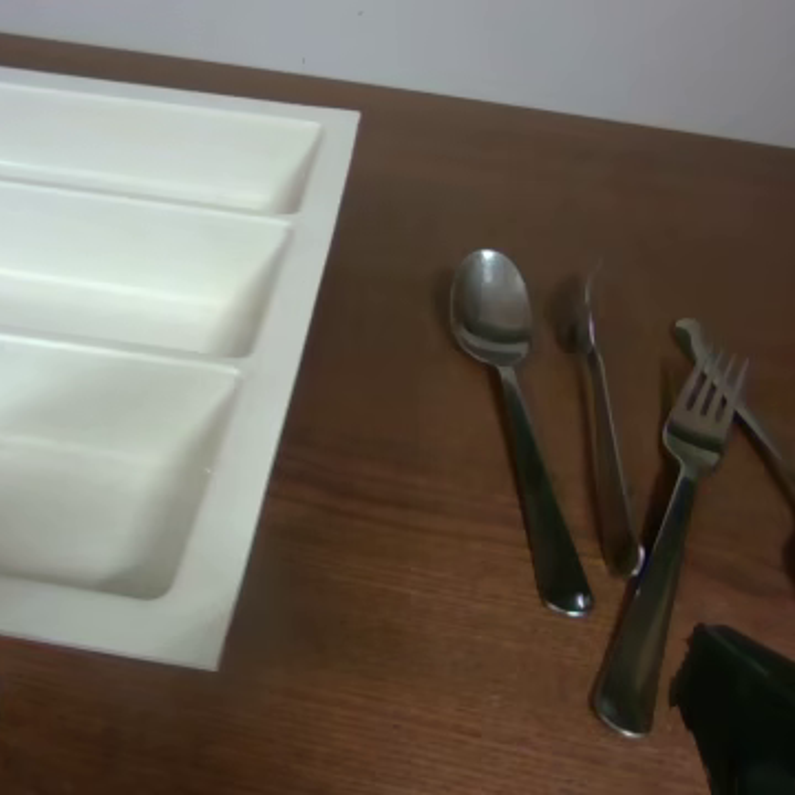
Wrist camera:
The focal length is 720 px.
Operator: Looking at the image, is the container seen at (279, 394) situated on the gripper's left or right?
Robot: left
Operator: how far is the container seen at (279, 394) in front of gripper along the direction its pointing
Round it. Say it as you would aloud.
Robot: fifteen centimetres
